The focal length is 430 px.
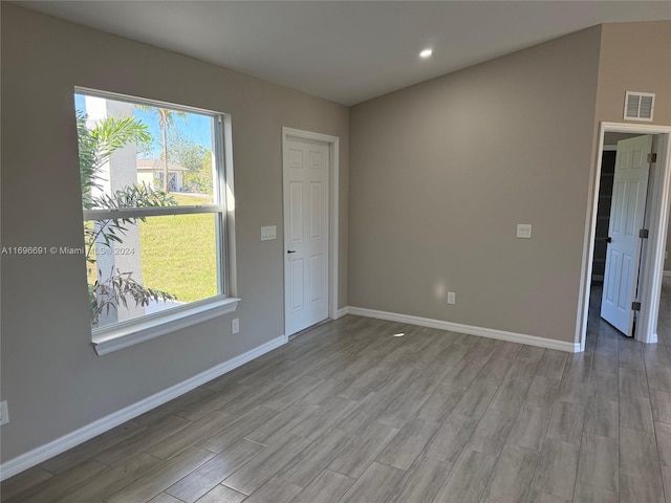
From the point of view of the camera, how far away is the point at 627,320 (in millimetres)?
4461

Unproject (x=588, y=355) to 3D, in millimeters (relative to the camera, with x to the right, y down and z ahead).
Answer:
(2356, 971, 4020)

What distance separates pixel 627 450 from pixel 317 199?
11.3ft

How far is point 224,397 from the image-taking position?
3.22 metres

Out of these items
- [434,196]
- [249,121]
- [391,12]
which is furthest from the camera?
[434,196]

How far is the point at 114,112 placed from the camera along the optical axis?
2740 mm

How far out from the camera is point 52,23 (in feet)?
7.61

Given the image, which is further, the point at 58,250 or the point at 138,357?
the point at 138,357

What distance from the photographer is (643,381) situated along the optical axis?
3477 mm

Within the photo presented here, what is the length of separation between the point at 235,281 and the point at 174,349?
2.48ft

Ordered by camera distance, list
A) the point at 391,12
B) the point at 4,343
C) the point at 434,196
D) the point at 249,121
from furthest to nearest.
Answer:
the point at 434,196 > the point at 249,121 > the point at 391,12 > the point at 4,343

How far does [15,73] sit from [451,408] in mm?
3295

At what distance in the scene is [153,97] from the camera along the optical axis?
114 inches

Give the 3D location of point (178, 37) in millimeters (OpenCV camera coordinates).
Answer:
(-998, -1366, 2752)

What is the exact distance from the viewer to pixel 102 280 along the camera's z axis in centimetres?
276

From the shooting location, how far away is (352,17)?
112 inches

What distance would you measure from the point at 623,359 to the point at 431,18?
337 cm

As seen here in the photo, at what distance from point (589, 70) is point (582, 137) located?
1.87 feet

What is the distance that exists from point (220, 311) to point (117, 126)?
156 centimetres

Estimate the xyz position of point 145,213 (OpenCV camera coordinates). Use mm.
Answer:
(-1308, -263, 2969)

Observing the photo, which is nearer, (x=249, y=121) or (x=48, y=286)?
(x=48, y=286)

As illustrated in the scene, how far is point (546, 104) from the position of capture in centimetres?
399

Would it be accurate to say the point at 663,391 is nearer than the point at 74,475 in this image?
No
